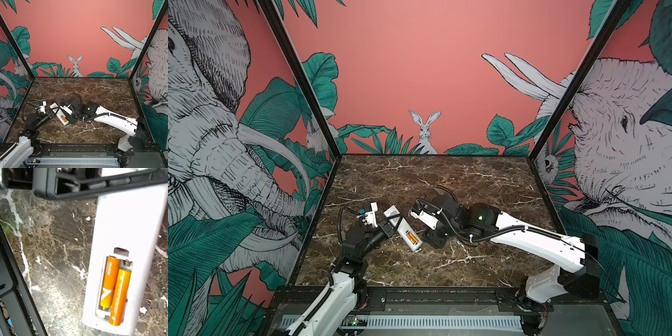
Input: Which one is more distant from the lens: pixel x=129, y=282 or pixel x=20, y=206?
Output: Pixel x=20, y=206
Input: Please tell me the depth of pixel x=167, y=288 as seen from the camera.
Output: 28.9 cm
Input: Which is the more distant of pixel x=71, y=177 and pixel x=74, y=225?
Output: Pixel x=74, y=225
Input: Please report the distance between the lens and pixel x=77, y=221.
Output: 35.3 cm
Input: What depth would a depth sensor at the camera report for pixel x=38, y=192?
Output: 13.9 cm
